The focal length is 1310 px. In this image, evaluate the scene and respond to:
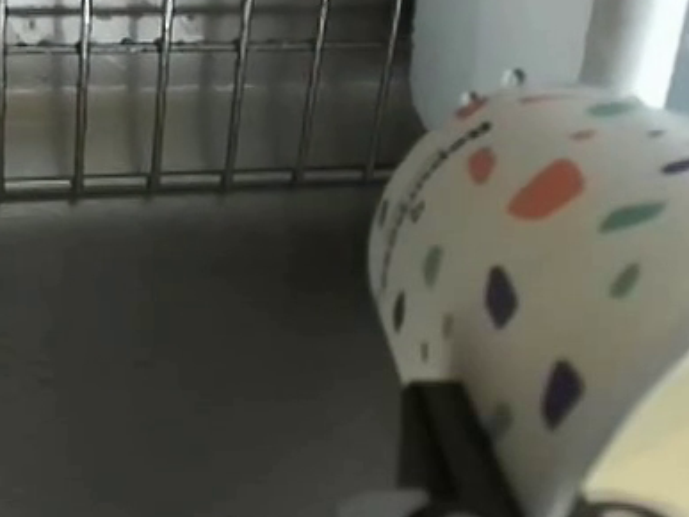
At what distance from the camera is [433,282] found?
0.608 ft

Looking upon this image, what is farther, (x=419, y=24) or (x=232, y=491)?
(x=419, y=24)

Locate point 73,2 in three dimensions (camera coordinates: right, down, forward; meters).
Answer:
(-0.090, -0.085, 0.430)

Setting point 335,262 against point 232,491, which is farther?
point 335,262

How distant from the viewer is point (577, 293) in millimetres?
151

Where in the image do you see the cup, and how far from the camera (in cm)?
[586, 227], 16.0 cm

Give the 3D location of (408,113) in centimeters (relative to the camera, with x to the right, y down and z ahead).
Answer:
(2.3, -5.4, 49.5)

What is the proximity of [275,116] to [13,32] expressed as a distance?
101 millimetres

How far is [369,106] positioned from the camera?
1.604 ft

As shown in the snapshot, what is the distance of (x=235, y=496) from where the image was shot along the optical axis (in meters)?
0.369

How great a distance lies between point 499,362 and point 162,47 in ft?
1.027

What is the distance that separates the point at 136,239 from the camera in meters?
0.455

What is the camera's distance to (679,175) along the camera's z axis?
16.3 centimetres

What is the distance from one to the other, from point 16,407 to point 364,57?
186 mm

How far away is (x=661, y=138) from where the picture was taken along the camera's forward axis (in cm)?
17.8

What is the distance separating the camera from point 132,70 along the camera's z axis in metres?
0.450

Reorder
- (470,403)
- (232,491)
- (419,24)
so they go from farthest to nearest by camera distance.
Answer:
(419,24) > (232,491) > (470,403)

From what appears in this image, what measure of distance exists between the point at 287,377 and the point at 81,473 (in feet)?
0.266
